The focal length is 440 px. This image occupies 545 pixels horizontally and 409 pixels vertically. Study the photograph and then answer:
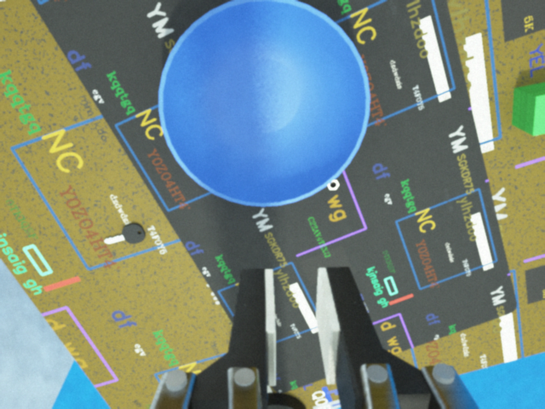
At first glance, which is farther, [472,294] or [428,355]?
[428,355]

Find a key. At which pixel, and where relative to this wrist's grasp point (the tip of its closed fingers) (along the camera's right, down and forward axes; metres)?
[129, 234], offset (-0.145, 0.000, 0.281)

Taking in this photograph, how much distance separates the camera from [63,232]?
1.394ft

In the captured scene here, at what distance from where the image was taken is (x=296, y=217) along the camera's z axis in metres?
0.429

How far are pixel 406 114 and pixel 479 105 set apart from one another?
0.212 feet

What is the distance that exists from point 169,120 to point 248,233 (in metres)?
0.146

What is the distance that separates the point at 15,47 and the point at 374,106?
0.297 meters

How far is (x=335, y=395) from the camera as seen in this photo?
542mm

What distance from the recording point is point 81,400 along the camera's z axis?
1.818 m

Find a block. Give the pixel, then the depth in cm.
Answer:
(530,108), 36.6 cm

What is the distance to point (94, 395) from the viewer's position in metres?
1.811

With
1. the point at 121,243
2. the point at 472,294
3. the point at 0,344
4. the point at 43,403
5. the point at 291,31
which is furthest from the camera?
the point at 43,403

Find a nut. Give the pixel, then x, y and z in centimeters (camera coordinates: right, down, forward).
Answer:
(334,187), at (5.8, -1.6, 41.3)

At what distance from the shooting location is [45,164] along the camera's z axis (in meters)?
0.394

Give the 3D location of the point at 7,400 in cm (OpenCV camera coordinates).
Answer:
(-39.4, 29.1, 65.6)

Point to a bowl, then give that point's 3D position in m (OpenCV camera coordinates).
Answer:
(264, 101), at (-0.007, -0.087, 0.374)

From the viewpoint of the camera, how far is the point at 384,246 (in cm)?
44.9

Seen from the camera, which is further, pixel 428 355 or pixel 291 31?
pixel 428 355

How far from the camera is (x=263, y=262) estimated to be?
45.0cm

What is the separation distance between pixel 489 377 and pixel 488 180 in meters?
1.787

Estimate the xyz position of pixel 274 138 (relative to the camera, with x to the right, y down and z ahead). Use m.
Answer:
(0.002, -0.058, 0.388)
